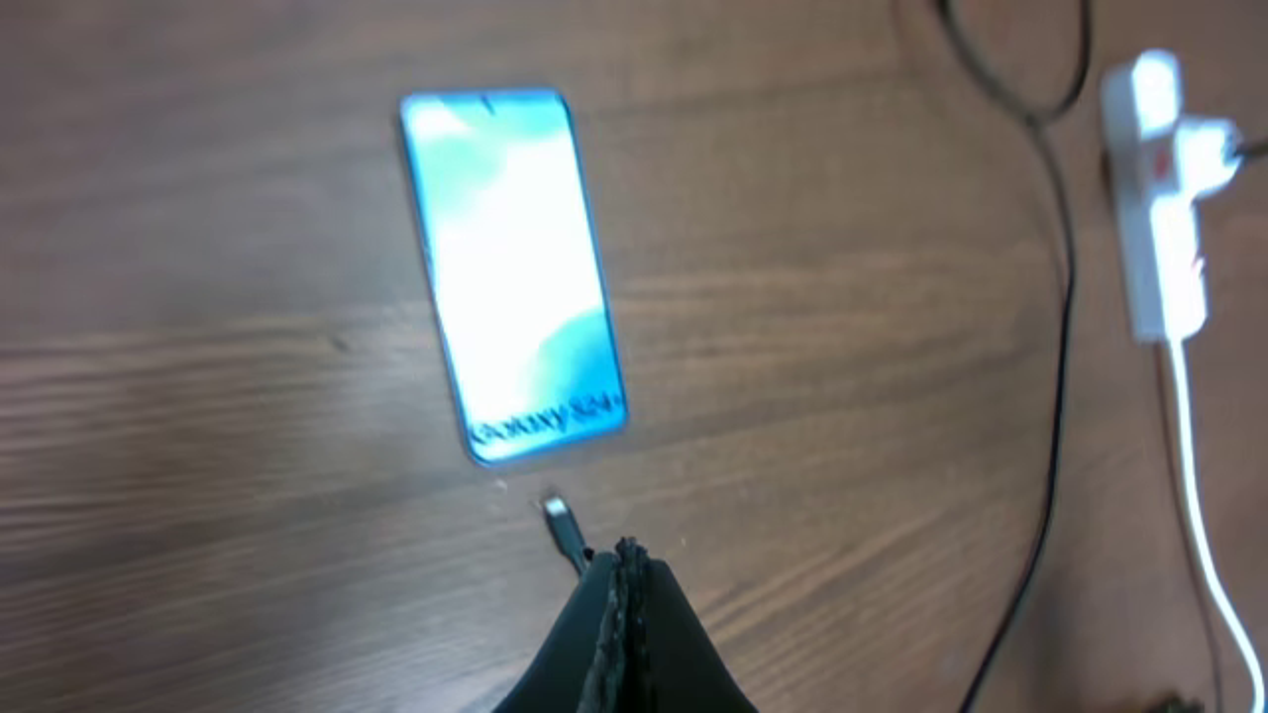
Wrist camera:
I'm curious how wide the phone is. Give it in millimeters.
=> 75
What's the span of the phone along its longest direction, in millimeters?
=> 157
